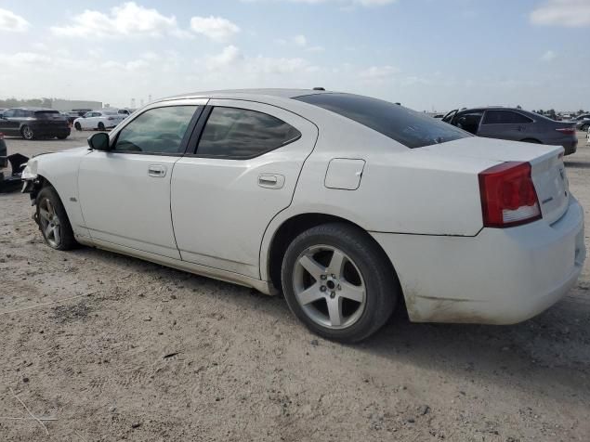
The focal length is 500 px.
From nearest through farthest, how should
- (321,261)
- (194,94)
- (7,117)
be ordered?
(321,261) < (194,94) < (7,117)

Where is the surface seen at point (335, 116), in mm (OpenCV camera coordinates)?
(250, -640, 3072)

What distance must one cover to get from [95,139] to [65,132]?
2092 cm

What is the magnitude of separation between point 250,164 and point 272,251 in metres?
0.57

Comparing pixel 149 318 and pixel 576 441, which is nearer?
pixel 576 441

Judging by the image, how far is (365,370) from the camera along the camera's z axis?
274cm

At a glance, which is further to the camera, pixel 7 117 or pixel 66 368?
pixel 7 117

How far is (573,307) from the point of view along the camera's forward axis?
11.3 ft

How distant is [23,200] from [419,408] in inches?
295

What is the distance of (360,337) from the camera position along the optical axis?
290 cm

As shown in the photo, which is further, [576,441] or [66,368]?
[66,368]

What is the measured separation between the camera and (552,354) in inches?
112

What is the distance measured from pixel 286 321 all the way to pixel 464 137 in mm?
1748

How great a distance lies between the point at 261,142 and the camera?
3.27 m

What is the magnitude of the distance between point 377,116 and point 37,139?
23232 mm

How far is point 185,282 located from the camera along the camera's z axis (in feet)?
13.4

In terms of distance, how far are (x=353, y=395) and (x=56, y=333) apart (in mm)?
1953

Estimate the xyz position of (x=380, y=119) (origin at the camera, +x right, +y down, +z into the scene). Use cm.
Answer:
(54, -65, 319)

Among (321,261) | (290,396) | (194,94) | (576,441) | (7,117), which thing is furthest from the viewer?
(7,117)

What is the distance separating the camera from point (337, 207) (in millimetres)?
2767

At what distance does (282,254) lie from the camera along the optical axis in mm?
3289

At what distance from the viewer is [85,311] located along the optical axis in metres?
3.54

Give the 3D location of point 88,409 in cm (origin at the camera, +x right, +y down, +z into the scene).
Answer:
(-99, 91, 242)
